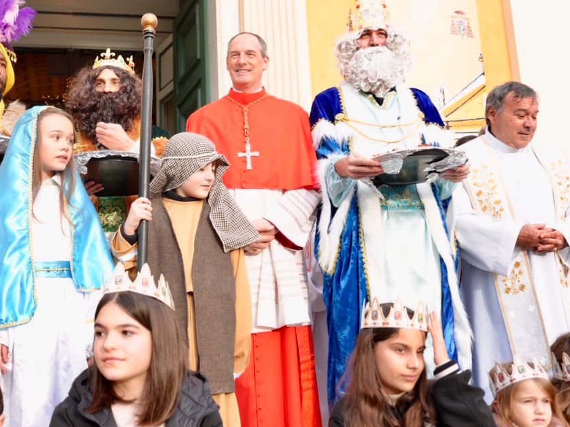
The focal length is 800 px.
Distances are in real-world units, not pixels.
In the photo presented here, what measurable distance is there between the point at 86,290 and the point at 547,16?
7.03 m

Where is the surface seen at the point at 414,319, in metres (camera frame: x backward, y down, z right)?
(-2.81, 0.36, 0.43)

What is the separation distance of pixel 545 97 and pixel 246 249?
5.60m

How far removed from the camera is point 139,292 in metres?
2.54

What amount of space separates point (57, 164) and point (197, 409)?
1447 millimetres

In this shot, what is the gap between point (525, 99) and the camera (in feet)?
15.0

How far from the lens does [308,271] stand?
4.42 metres

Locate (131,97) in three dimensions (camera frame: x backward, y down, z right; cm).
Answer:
(-436, -64, -85)

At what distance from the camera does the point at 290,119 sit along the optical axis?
432 centimetres

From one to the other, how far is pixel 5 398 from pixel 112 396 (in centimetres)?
94

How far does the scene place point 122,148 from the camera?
4075 mm

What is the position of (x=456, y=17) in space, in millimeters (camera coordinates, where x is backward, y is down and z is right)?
(-8298, -1978, 1710)

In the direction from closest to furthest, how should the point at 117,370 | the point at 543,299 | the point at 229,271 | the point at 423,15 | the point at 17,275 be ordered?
the point at 117,370
the point at 17,275
the point at 229,271
the point at 543,299
the point at 423,15

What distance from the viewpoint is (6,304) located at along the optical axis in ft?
10.1

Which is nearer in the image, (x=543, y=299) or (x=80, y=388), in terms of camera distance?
(x=80, y=388)

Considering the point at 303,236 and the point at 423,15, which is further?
the point at 423,15

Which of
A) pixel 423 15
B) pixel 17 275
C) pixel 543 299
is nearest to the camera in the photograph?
pixel 17 275

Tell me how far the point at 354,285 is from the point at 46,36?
797 centimetres

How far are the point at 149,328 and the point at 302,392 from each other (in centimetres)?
171

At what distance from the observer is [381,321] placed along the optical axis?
2810 mm

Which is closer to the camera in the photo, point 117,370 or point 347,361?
point 117,370

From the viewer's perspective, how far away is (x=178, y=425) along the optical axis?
239 cm

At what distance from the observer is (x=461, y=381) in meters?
2.75
